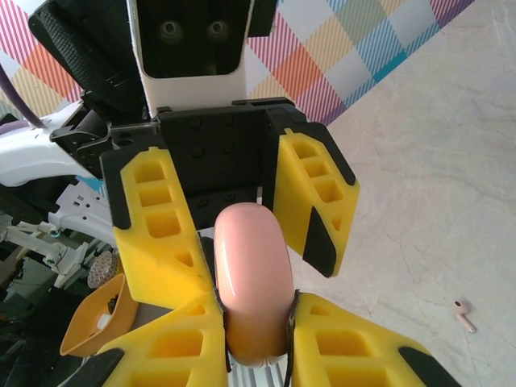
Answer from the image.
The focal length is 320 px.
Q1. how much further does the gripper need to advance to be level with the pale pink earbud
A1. 17.5 centimetres.

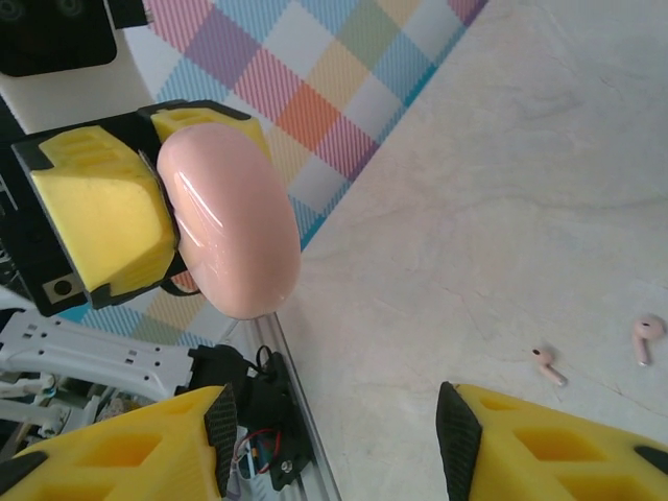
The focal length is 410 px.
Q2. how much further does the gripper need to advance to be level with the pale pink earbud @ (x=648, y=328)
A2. 16.0 centimetres.

